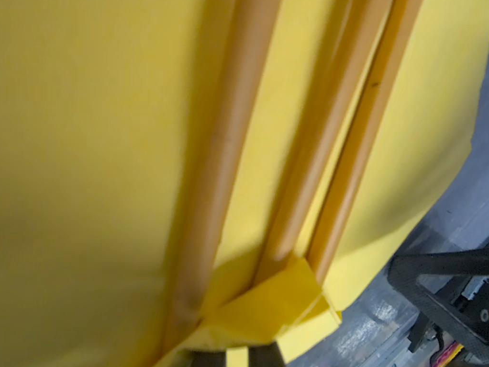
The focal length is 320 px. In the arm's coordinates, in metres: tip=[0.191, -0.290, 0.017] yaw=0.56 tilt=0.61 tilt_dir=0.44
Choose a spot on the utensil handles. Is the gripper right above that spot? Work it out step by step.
Utensil handles: at (228, 130)
Spot straight below the gripper: (221, 333)
Offset right in the image ~ 0.000 m
Offset up in the image ~ 0.065 m
Image right, in the arm's axes = (cos(yaw), sin(yaw)) = (cos(0.56), sin(0.56)) = (0.847, 0.531)
Image up, in the arm's axes = (-sin(yaw), cos(yaw)) = (-0.531, 0.847)
Move = offset right * image right + offset up * image up = 0.000 * (0.847, 0.531) + 0.065 * (-0.531, 0.847) = (-0.035, 0.055) m
New position = tip + move = (0.191, -0.290) + (-0.035, 0.055) = (0.156, -0.235) m
Distance to move = sqrt((-0.035)**2 + 0.055**2) = 0.065 m
Lined up (within 0.02 m)? 0.065 >= 0.02, so no
